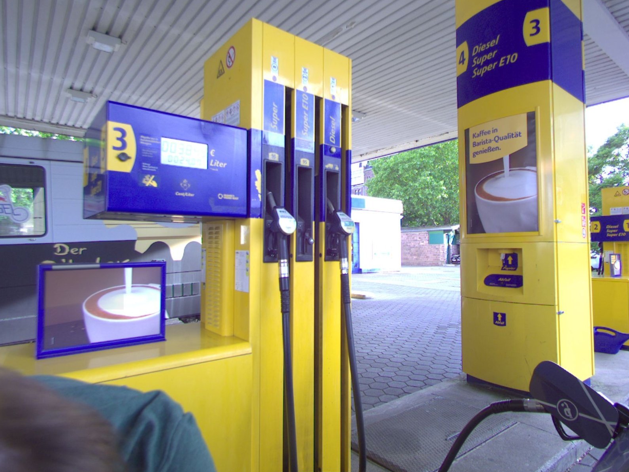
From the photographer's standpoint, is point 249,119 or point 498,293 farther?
point 498,293

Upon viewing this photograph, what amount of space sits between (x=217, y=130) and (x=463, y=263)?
9.63 feet

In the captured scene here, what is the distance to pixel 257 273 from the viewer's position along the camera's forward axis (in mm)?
21520

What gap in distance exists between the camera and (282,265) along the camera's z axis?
20094mm

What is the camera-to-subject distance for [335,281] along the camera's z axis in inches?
429

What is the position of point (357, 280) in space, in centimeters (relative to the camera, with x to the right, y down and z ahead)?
(200, 199, 1823)

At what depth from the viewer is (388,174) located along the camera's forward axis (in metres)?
39.4

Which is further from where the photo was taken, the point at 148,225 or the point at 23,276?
the point at 148,225

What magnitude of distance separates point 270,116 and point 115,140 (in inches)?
31.9

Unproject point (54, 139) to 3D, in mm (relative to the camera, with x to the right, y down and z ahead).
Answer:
(-3034, -1080, 4647)

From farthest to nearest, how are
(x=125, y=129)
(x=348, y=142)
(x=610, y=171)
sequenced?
(x=610, y=171) > (x=348, y=142) > (x=125, y=129)

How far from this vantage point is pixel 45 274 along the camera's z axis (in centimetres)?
444

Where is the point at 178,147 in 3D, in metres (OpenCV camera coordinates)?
(-0.43, -0.27, 1.25)

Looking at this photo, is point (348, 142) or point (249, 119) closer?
point (249, 119)

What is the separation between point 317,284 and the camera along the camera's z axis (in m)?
10.5

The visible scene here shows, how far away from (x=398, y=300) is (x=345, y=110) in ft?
31.0

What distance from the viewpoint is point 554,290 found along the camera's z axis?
1460 centimetres

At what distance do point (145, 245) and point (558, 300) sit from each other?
11.4m

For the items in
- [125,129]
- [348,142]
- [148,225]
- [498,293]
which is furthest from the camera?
[498,293]

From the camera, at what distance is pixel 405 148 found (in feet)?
42.1

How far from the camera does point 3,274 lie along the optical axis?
417cm

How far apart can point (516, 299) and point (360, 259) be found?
12.2 m

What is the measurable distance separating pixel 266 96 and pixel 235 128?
0.40 m
